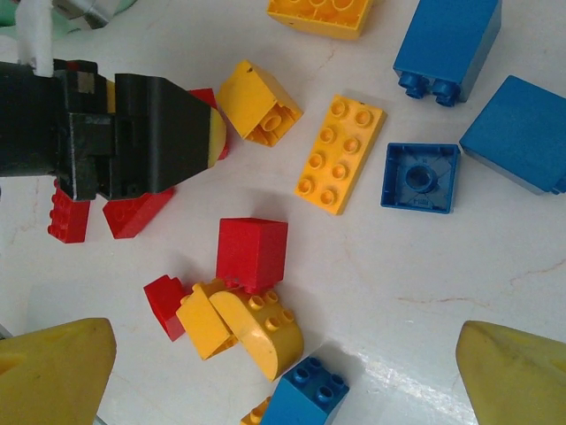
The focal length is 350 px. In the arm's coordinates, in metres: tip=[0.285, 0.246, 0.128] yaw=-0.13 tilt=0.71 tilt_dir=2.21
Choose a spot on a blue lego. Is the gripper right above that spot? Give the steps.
Blue lego: pixel (451, 35)
Going straight down, the gripper lands at: (391, 277)
Gap right in the image ≈ 0.034 m
Gap up in the image ≈ 0.111 m
Image right, in the arm's axes = (cos(yaw), sin(yaw)) = (cos(-0.13), sin(-0.13)) = (0.992, -0.130)
Image up, in the arm's axes = (-sin(yaw), cos(yaw)) = (0.130, 0.992)
Move = gap right × image right + gap up × image up = 0.034 × (0.992, -0.130) + 0.111 × (0.130, 0.992) = (0.048, 0.106) m
Goal = tip + move = (0.285, 0.246) + (0.048, 0.106) = (0.333, 0.352) m
Distance to move = √(0.048² + 0.106²) = 0.116 m
Lined up (within 0.02 m)? 0.116 ≥ 0.02, so no
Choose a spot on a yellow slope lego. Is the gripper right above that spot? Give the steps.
Yellow slope lego: pixel (352, 124)
Going straight down, the gripper lands at: (391, 277)
Gap right in the image ≈ -0.019 m
Gap up in the image ≈ 0.085 m
Image right, in the arm's axes = (cos(yaw), sin(yaw)) = (cos(-0.13), sin(-0.13)) = (0.992, -0.130)
Image up, in the arm's axes = (-sin(yaw), cos(yaw)) = (0.130, 0.992)
Move = gap right × image right + gap up × image up = -0.019 × (0.992, -0.130) + 0.085 × (0.130, 0.992) = (-0.008, 0.087) m
Goal = tip + move = (0.285, 0.246) + (-0.008, 0.087) = (0.277, 0.333) m
Distance to move = √((-0.008)² + 0.087²) = 0.087 m
Lined up (within 0.02 m)? 0.087 ≥ 0.02, so no
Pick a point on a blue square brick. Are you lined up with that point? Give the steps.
Blue square brick: pixel (517, 135)
Going straight down, the gripper lands at: (391, 277)
Gap right in the image ≈ 0.057 m
Gap up in the image ≈ 0.066 m
Image right, in the arm's axes = (cos(yaw), sin(yaw)) = (cos(-0.13), sin(-0.13)) = (0.992, -0.130)
Image up, in the arm's axes = (-sin(yaw), cos(yaw)) = (0.130, 0.992)
Move = gap right × image right + gap up × image up = 0.057 × (0.992, -0.130) + 0.066 × (0.130, 0.992) = (0.065, 0.058) m
Goal = tip + move = (0.285, 0.246) + (0.065, 0.058) = (0.350, 0.304) m
Distance to move = √(0.065² + 0.058²) = 0.087 m
Lined up (within 0.02 m)? 0.087 ≥ 0.02, so no
